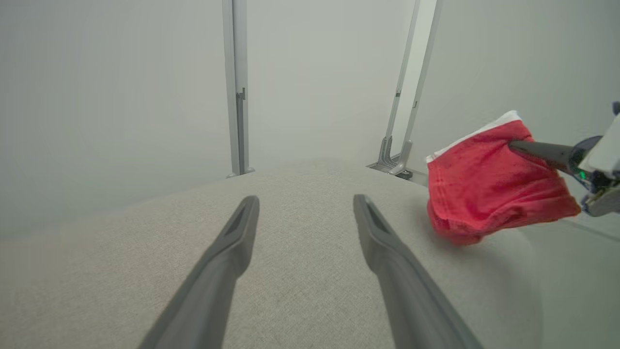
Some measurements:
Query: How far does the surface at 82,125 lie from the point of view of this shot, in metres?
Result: 0.479 metres
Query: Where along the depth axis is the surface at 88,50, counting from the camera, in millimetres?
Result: 444 millimetres
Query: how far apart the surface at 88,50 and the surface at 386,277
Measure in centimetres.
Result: 65.8 centimetres
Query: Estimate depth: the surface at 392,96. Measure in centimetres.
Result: 133.3 centimetres
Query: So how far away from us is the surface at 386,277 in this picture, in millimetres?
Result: 74 millimetres
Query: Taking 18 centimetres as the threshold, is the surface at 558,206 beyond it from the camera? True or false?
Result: true
